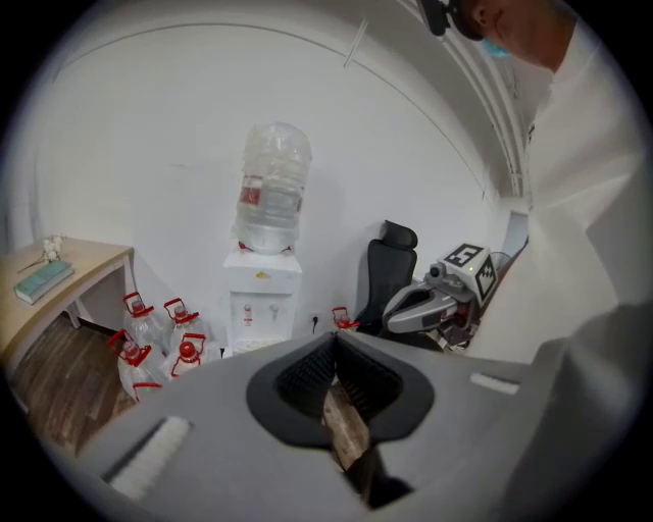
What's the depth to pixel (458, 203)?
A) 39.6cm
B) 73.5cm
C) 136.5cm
C)

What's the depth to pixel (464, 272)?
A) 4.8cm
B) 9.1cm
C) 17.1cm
C)

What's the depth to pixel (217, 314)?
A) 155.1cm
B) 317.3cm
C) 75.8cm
C)

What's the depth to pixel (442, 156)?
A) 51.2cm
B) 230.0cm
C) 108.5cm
C)

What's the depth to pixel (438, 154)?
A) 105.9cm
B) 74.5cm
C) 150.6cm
A)

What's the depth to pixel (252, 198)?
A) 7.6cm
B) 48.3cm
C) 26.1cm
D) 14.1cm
B)

